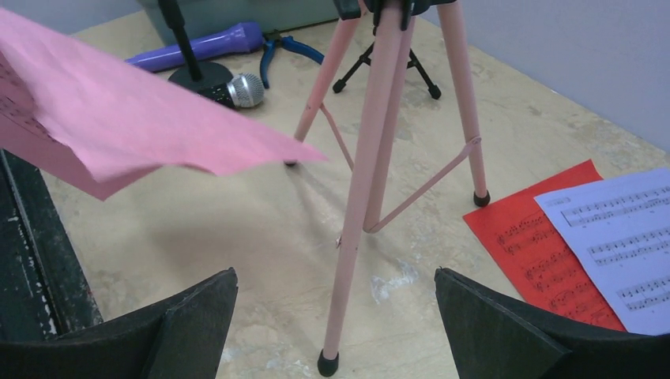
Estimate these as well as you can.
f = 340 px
Question: If something struck the red page at column 513, row 228 on its right as seen in the photo, would the red page at column 513, row 228 move toward the edge or the middle of the frame?
Answer: The middle

Question: If the photo were a map with north at the top, would the black-silver microphone at column 240, row 94 be north of the red page at column 513, row 228?
Answer: Yes

Question: Suppose the image is cut down the middle and the two halves trade places. Would the red page at column 513, row 228 then sit in the left-hand half?
Answer: Yes

